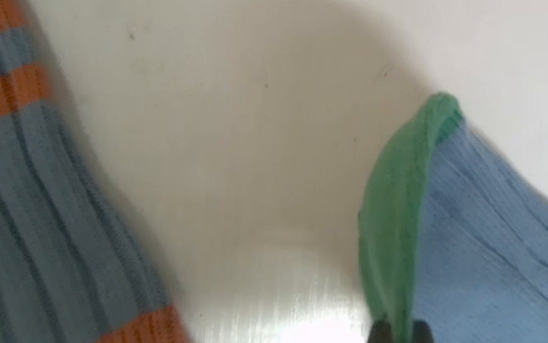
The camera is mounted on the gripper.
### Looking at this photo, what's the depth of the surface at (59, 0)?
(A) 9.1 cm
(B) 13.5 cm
B

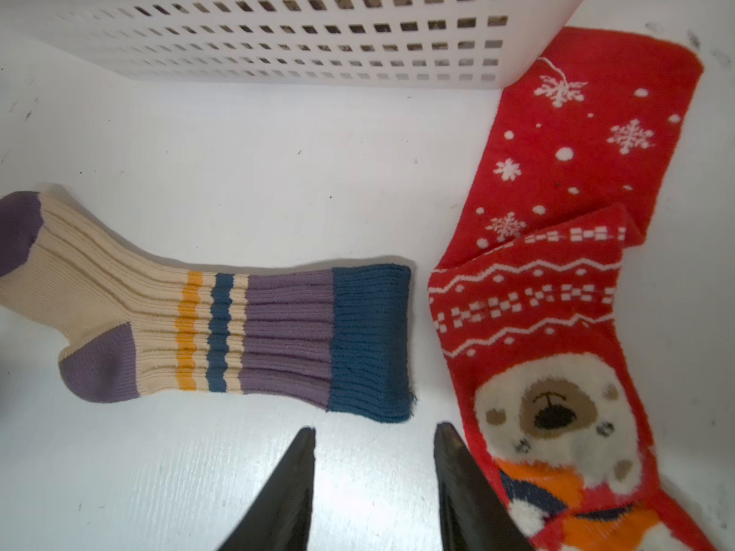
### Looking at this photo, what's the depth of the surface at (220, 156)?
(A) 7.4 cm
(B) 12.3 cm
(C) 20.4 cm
C

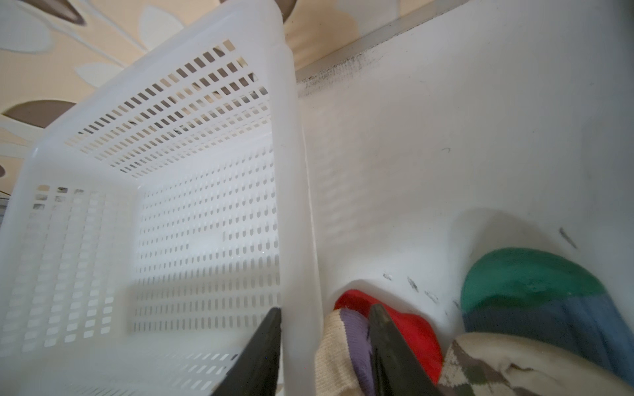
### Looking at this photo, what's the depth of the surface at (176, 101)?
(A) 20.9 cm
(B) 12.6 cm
A

